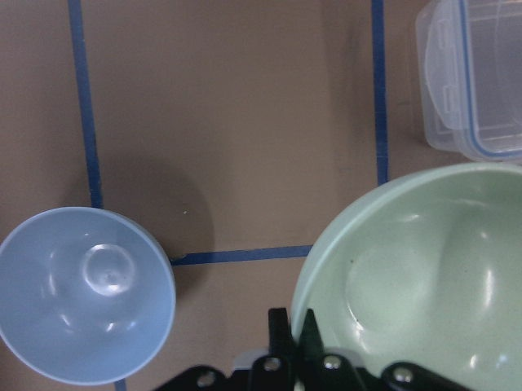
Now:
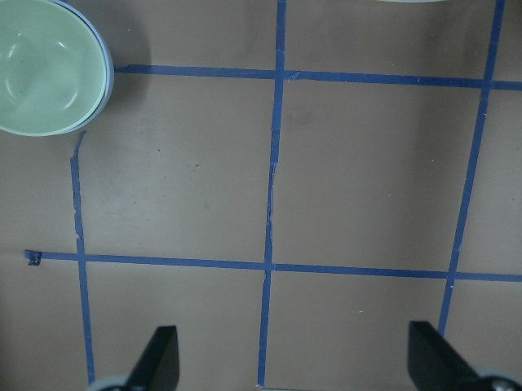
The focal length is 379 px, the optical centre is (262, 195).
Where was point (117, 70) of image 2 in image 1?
[173, 263]
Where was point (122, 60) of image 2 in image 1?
[179, 250]
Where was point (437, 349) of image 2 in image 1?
on the gripper
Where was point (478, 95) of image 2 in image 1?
out of view
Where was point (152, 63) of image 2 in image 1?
[217, 249]
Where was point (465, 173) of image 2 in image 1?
out of view
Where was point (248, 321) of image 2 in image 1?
out of view
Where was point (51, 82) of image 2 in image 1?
[88, 294]
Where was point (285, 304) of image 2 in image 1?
out of view
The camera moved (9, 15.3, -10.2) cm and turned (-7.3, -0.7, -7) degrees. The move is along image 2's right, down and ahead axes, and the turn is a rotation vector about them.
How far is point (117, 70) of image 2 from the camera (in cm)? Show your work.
In image 1: (173, 263)
Lens distortion: small
With the camera's turn undone = (173, 263) rotated by (7.3, 0.7, 7) degrees = (174, 203)
Disparity in y = 203 - 70 = 133 px
Pixels from centre = 203 - 195 = 8 px
Depth = (focal length * move down - pixels from centre * move ahead) / disparity = (379 * 15.3 - 8 * (-10.2)) / 133 = (5798.7 - (-81.6)) / 133 = 5880.3 / 133 = 44.2 cm
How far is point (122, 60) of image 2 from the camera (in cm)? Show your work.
In image 1: (179, 250)
Lens distortion: small
With the camera's turn undone = (179, 250) rotated by (7.3, 0.7, 7) degrees = (181, 191)
Disparity in y = 191 - 60 = 131 px
Pixels from centre = 191 - 195 = -4 px
Depth = (focal length * move down - pixels from centre * move ahead) / disparity = (379 * 15.3 - (-4) * (-10.2)) / 131 = (5798.7 - 40.8) / 131 = 5757.9 / 131 = 44.0 cm
